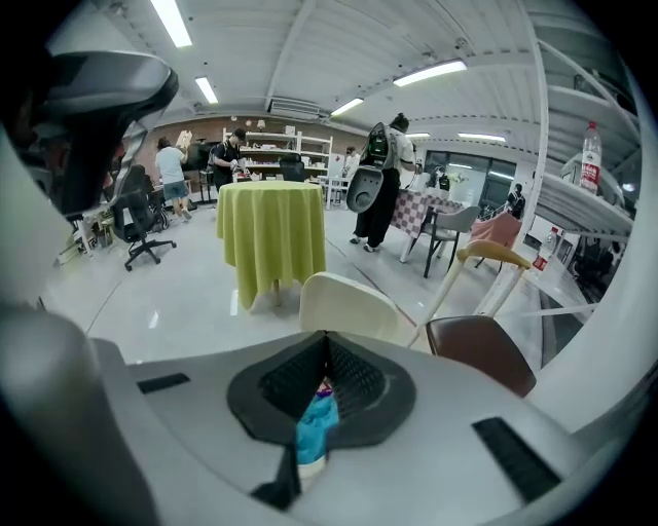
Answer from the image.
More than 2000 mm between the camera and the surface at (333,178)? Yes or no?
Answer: yes
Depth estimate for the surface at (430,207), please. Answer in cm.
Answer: I'd say 131.0 cm.
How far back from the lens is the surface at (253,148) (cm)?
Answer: About 335.7 cm from the camera.
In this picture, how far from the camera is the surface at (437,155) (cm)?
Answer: The camera is 408.3 cm from the surface at (437,155).
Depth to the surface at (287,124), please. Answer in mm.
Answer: It's roughly 3491 mm from the lens.
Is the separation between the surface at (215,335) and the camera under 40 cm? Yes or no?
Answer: no
